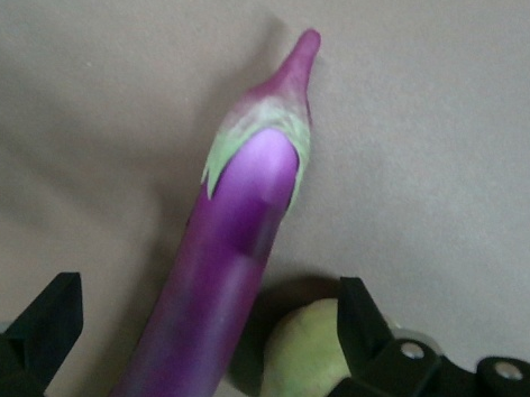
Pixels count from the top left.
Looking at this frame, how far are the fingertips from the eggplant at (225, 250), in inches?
0.8
